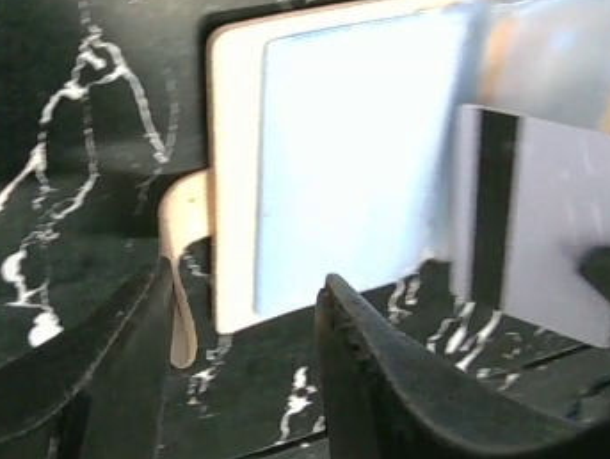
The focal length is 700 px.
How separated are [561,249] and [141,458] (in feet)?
0.50

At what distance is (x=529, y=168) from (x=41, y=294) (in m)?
0.14

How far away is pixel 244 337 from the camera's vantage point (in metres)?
0.24

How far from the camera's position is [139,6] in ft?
0.49

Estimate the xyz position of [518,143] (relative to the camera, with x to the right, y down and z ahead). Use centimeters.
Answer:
(6.1, -2.5, 20.4)

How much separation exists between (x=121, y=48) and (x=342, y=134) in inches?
2.65

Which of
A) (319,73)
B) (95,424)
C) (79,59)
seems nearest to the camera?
(95,424)

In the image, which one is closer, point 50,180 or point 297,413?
point 50,180

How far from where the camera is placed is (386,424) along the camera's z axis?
7.7 centimetres

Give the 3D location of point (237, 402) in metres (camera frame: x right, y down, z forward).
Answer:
(-0.025, 0.063, 0.259)

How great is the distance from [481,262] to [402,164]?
50mm

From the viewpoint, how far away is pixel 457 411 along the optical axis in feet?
0.25

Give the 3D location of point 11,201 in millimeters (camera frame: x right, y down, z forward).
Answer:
(-71, -7, 163)

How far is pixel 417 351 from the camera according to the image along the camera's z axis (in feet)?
0.33

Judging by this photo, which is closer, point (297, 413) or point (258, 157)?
point (258, 157)

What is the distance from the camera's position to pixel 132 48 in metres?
0.16

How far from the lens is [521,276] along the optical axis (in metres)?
0.23

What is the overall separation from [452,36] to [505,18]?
0.02m

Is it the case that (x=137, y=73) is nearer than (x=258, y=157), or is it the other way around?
(x=137, y=73)

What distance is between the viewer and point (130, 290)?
12.6cm

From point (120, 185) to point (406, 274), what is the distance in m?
0.12

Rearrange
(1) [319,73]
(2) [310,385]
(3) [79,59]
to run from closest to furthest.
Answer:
(3) [79,59]
(1) [319,73]
(2) [310,385]

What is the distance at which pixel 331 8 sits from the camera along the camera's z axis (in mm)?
171
